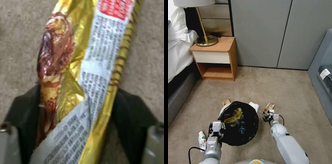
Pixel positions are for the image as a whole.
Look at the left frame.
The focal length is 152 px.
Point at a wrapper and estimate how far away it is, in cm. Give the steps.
Location: (78, 80)
Opposite edges: (38, 79), (114, 98)
Size in pixels = √((114 - 38)² + (98 - 79)²) = 78 px
Physical size ≈ 6.2 cm
Distance from the camera = focal length · physical size / size in pixels = 152 · 6.2 / 78 = 12.1 cm
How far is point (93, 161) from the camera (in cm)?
11.0
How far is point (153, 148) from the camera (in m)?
0.080
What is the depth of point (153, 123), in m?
0.086
